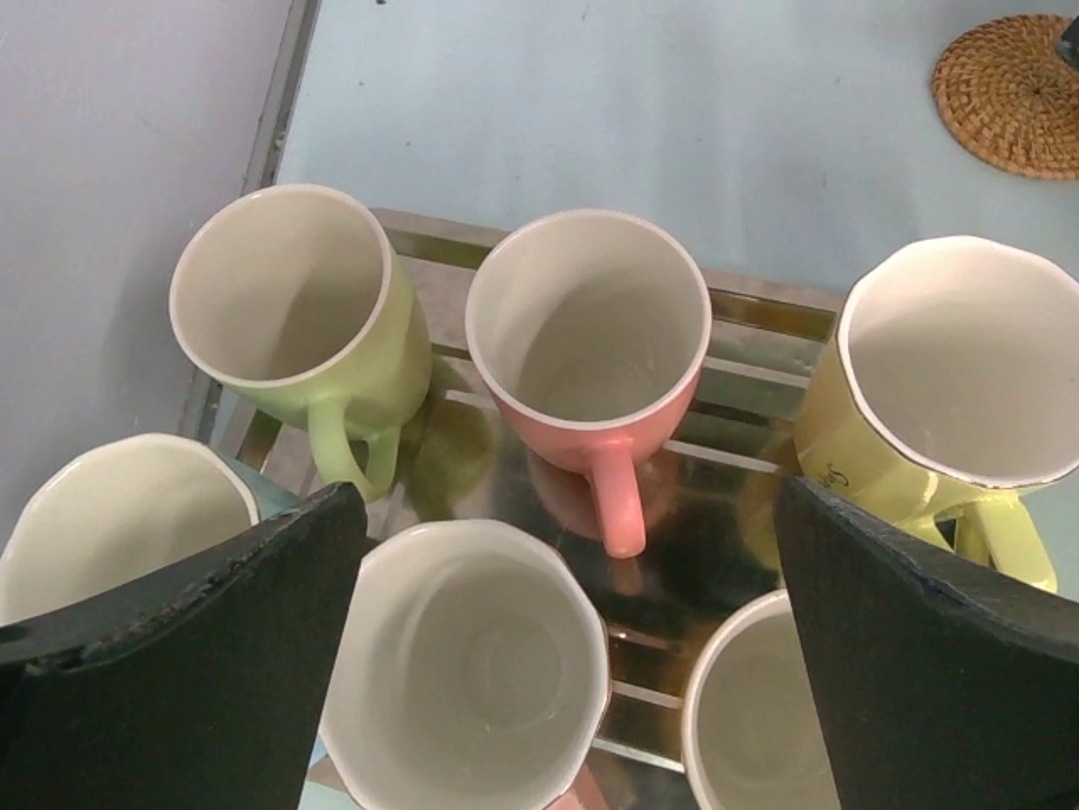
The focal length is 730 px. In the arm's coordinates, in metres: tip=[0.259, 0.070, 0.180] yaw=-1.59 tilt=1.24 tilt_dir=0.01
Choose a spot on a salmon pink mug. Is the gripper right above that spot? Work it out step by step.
Salmon pink mug: pixel (590, 329)
Spot straight below the gripper: (608, 597)
Offset right in the image ≈ -0.003 m
Offset up in the image ≈ 0.106 m
Image right, in the arm's axes = (cos(yaw), sin(yaw)) = (cos(-1.59), sin(-1.59)) = (-0.019, -1.000)
Image up, in the arm's axes = (-sin(yaw), cos(yaw)) = (1.000, -0.019)
Move = offset right × image right + offset up × image up = -0.003 × (-0.019, -1.000) + 0.106 × (1.000, -0.019) = (0.106, 0.001) m
New position = tip + move = (0.259, 0.070) + (0.106, 0.001) = (0.365, 0.071) m
Distance to move = √(0.106² + 0.001²) = 0.106 m
Lined up (within 0.02 m)? 0.106 ≥ 0.02, so no
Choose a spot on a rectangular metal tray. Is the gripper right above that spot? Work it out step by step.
Rectangular metal tray: pixel (739, 313)
Spot straight below the gripper: (608, 597)
Offset right in the image ≈ 0.066 m
Offset up in the image ≈ 0.131 m
Image right, in the arm's axes = (cos(yaw), sin(yaw)) = (cos(-1.59), sin(-1.59)) = (-0.019, -1.000)
Image up, in the arm's axes = (-sin(yaw), cos(yaw)) = (1.000, -0.019)
Move = offset right × image right + offset up × image up = 0.066 × (-0.019, -1.000) + 0.131 × (1.000, -0.019) = (0.130, -0.068) m
New position = tip + move = (0.259, 0.070) + (0.130, -0.068) = (0.389, 0.002) m
Distance to move = √(0.130² + (-0.068)²) = 0.147 m
Lined up (within 0.02 m)? 0.147 ≥ 0.02, so no
